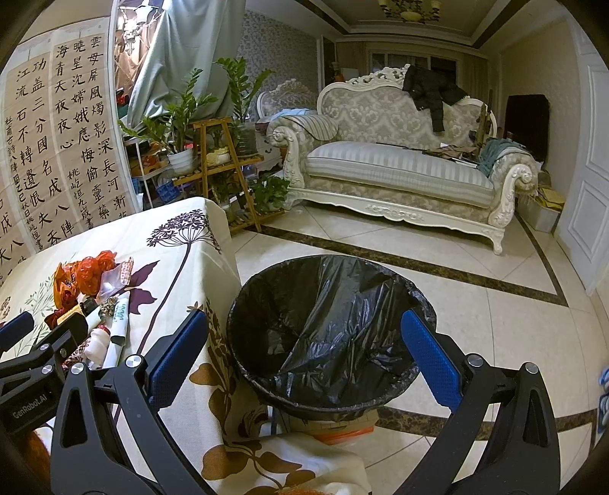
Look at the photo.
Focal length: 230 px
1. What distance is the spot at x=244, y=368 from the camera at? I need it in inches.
9 inches from the camera.
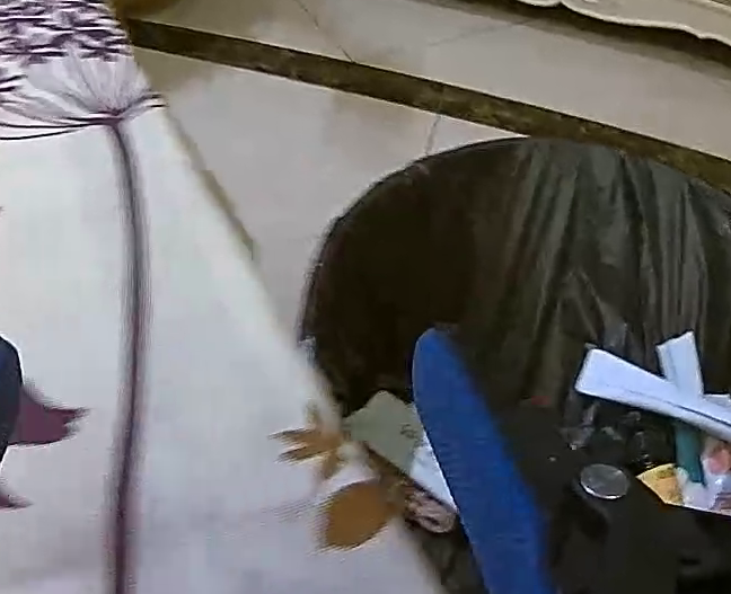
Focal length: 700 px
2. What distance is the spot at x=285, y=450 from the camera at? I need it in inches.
6 inches from the camera.
